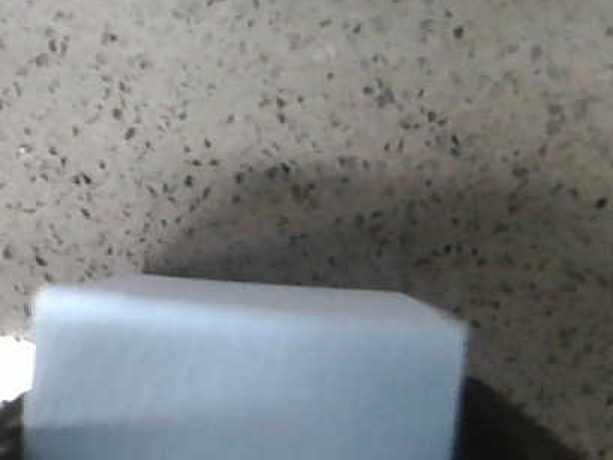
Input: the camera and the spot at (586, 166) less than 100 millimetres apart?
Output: No.
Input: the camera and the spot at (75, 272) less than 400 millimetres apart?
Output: Yes.
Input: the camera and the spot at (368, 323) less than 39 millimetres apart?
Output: No.
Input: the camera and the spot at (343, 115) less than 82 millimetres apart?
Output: No.
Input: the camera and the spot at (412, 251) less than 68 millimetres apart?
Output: No.
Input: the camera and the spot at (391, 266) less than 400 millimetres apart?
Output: Yes.
